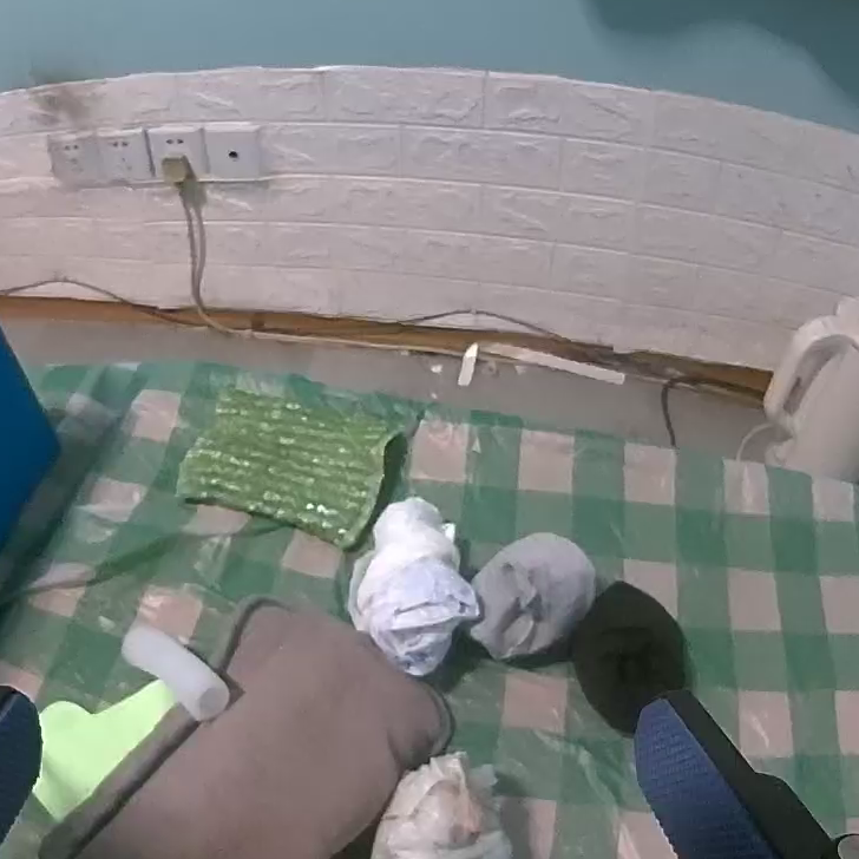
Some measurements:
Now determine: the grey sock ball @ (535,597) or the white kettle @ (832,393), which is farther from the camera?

the white kettle

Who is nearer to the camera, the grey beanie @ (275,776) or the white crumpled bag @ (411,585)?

The grey beanie is closer.

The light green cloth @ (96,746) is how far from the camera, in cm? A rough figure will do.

30 cm from the camera.

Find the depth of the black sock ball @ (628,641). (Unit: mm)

Maybe 289 mm.

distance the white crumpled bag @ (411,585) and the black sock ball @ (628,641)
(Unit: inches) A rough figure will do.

Roughly 4 in in a straight line.

